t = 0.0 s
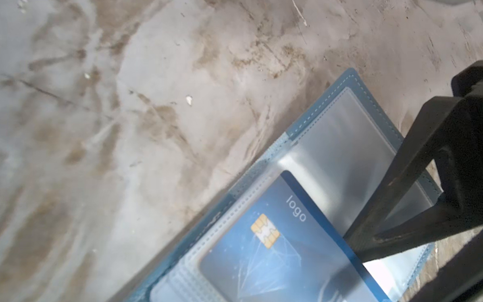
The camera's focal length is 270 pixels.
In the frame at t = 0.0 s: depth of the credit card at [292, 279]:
10 centimeters.
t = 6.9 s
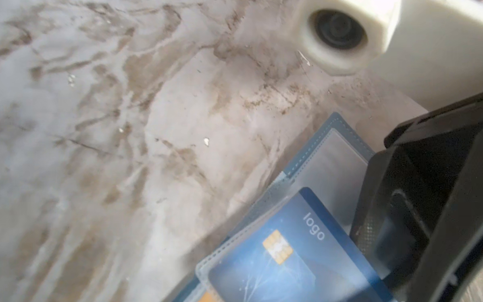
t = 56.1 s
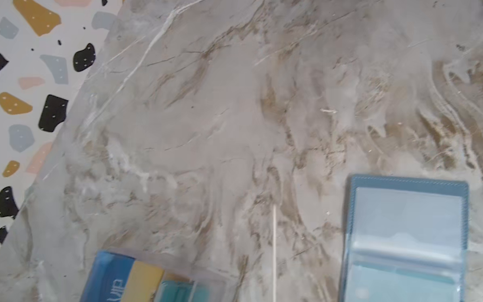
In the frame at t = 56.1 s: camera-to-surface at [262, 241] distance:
29 centimeters.
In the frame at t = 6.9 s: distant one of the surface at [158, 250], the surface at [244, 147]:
The surface at [244, 147].
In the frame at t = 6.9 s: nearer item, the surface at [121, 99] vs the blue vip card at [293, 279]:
The blue vip card at [293, 279].
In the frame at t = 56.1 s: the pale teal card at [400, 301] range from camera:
21 centimeters.
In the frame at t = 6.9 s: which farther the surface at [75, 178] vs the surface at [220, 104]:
The surface at [220, 104].
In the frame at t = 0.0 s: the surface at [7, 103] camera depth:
9 centimeters.
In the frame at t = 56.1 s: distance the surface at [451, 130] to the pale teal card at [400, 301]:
16 centimeters.
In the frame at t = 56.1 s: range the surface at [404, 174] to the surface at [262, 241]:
16 centimeters.
